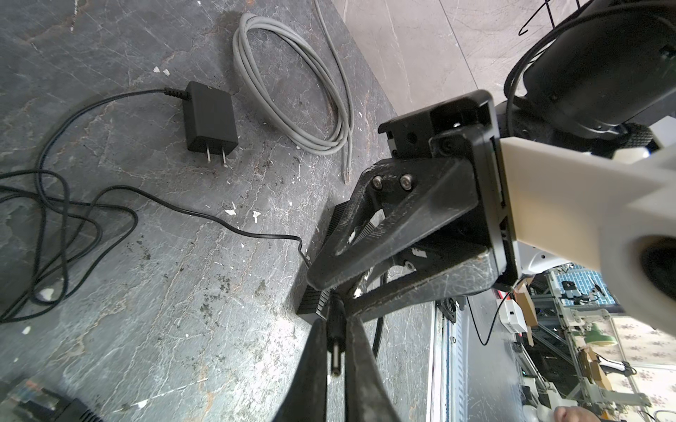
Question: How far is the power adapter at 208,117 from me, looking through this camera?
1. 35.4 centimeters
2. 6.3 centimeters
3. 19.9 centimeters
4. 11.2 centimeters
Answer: 3. 19.9 centimeters

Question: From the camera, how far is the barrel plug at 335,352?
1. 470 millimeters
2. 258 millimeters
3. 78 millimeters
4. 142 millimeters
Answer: 3. 78 millimeters

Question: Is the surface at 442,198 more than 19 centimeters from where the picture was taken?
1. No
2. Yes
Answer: 1. No

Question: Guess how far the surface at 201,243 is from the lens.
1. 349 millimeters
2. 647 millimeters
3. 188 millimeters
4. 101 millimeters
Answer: 3. 188 millimeters

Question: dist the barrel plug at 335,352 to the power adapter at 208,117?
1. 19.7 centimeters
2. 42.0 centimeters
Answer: 1. 19.7 centimeters

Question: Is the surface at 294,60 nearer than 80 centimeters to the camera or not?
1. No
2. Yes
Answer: 2. Yes

